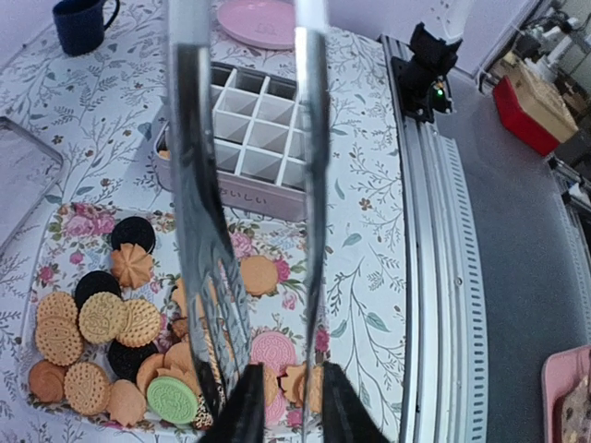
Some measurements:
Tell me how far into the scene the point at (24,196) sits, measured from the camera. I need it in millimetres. 275
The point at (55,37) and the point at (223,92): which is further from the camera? point at (55,37)
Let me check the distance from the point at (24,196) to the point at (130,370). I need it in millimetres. 239
